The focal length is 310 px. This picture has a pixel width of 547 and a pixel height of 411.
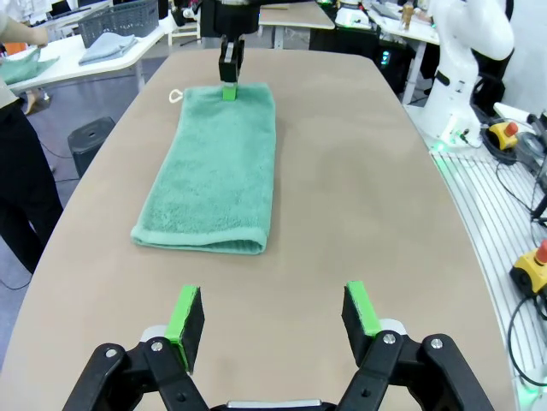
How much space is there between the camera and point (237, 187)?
431mm

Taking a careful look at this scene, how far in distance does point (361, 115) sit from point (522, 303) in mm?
508

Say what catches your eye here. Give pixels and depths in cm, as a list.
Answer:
- dark lattice basket (120, 16): 89.1 cm
- white side table (77, 68): 80.8 cm
- pale grey-blue towel (108, 47): 82.7 cm

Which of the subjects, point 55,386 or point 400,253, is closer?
point 55,386

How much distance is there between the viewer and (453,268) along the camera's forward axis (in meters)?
0.350

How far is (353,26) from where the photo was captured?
1.574 meters

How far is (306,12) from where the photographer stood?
1685 mm

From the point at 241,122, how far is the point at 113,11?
896 mm

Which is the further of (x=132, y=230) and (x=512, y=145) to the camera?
(x=512, y=145)

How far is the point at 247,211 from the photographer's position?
1.326ft

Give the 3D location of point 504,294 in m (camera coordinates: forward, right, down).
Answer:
(0.471, 0.455, 0.162)

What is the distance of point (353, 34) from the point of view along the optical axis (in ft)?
5.350

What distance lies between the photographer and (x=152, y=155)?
481mm

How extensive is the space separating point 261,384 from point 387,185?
0.331m

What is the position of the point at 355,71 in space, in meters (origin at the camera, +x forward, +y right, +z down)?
(0.744, 0.221, -0.368)

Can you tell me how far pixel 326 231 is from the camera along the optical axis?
38.7 centimetres

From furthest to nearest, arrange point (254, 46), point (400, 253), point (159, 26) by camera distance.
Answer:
point (254, 46)
point (159, 26)
point (400, 253)

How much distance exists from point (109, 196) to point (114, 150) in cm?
12.0
